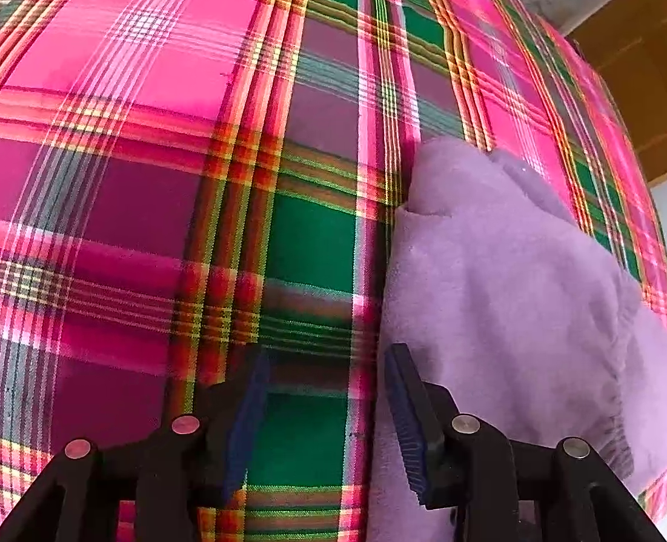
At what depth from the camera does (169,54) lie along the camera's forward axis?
14.5cm

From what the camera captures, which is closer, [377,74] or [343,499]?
[343,499]

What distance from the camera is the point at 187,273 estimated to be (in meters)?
0.126

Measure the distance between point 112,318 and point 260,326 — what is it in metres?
0.053

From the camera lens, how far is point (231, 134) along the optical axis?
14.8 centimetres

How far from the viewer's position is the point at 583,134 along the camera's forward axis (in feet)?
1.090

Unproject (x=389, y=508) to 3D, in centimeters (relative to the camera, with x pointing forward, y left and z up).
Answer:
(11.8, -2.1, -8.8)

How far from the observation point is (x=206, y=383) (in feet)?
0.390

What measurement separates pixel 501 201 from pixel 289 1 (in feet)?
0.576

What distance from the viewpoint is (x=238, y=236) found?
0.452ft

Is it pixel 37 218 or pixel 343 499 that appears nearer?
pixel 37 218

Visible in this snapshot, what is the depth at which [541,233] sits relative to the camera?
164mm

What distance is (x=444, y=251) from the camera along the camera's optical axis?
0.145 metres

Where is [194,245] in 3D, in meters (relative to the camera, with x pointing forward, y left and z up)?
(0.130, 0.051, 0.009)

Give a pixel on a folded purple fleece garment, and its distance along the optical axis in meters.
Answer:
(507,301), 0.154 meters

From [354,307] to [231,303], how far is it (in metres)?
0.049

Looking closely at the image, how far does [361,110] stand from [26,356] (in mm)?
188

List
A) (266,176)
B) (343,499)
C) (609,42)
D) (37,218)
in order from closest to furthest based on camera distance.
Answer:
(37,218), (343,499), (266,176), (609,42)
